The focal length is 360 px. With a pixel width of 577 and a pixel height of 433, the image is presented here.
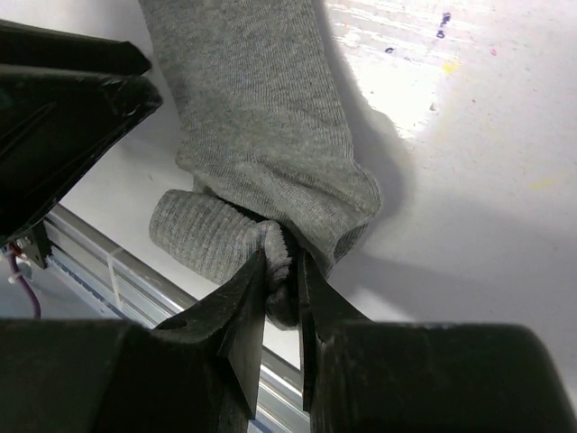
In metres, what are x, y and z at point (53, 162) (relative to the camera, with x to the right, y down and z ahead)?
(-0.091, -0.019, 0.132)

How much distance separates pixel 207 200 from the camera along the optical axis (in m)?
0.15

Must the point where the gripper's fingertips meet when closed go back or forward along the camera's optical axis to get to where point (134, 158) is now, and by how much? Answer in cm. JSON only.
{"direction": "forward", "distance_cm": 5.4}

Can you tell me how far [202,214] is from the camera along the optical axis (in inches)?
6.06

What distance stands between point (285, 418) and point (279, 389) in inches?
1.05

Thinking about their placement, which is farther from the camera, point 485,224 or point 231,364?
point 485,224

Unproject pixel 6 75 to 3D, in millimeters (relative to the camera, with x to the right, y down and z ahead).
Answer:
(-91, -44, 110)

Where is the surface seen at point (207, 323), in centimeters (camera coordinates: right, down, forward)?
(-1.9, 2.3, 7.4)

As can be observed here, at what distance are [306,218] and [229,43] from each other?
0.07 m

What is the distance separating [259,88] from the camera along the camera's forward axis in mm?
127

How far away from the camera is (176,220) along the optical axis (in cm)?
15.8

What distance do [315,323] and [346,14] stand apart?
0.300 feet

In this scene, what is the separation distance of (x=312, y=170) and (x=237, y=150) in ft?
0.11

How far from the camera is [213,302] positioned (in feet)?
0.30

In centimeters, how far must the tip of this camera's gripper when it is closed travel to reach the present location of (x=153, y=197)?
10.3

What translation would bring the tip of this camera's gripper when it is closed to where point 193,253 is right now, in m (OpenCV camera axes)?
(-0.040, -0.001, 0.008)

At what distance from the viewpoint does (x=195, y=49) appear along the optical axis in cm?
13.6

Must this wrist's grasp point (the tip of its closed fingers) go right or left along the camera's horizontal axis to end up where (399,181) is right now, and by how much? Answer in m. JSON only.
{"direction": "right", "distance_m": 0.041}

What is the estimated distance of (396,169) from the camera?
120 mm

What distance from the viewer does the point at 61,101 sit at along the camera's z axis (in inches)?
4.78

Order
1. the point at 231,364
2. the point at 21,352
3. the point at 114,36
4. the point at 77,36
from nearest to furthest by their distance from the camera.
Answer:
the point at 21,352 → the point at 231,364 → the point at 77,36 → the point at 114,36

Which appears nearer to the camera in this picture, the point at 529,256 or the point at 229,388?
the point at 229,388

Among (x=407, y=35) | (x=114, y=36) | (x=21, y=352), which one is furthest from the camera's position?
(x=114, y=36)

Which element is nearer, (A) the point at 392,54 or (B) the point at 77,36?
(A) the point at 392,54

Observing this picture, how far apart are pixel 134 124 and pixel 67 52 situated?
4.4 cm

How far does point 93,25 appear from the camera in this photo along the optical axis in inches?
6.86
